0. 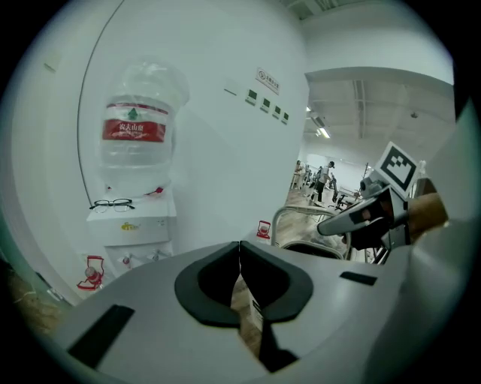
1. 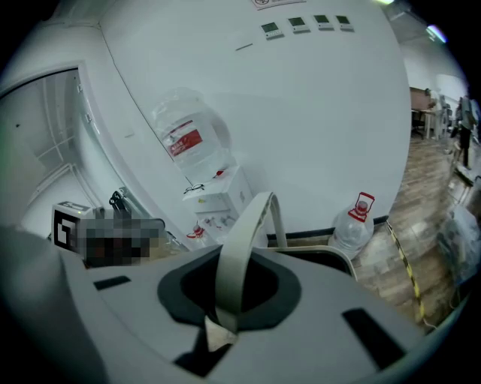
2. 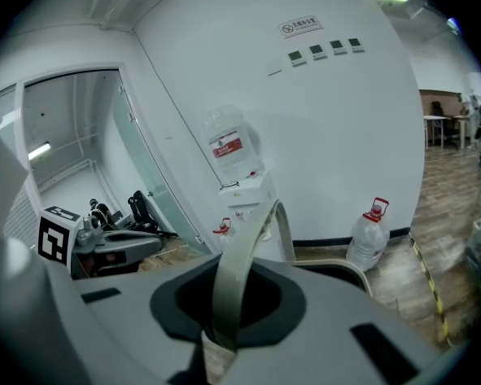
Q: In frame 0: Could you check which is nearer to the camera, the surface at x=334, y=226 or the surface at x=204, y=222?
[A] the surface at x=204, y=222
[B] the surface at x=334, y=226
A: B
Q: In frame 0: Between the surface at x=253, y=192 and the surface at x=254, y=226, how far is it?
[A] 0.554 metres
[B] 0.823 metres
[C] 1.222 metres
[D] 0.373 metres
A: D
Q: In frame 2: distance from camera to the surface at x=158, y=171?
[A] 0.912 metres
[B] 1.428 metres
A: A
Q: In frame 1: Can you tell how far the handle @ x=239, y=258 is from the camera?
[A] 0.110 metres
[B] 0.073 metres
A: B
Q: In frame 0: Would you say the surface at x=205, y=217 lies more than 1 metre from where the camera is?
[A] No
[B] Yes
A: A
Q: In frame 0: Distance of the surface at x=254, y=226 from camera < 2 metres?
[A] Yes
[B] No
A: A
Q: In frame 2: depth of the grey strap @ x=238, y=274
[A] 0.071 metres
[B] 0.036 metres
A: A
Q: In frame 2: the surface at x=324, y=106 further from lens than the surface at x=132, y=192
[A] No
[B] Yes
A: A
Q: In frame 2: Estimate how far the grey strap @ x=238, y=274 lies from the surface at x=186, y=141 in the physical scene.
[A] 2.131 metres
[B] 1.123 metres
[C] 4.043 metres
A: B
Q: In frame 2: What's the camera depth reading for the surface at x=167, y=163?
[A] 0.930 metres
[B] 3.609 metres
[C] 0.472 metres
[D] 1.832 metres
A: A
